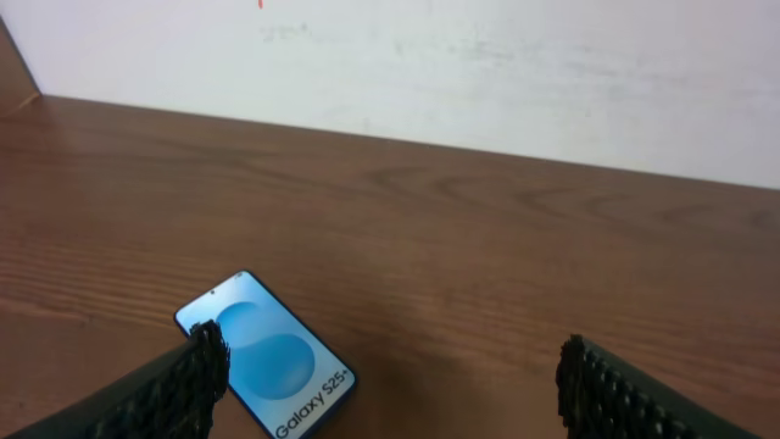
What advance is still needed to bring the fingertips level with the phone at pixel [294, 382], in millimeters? about 148 millimeters
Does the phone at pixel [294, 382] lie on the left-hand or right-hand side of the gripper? left
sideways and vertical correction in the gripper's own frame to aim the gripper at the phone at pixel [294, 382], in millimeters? left by 76 millimeters, down by 175 millimeters
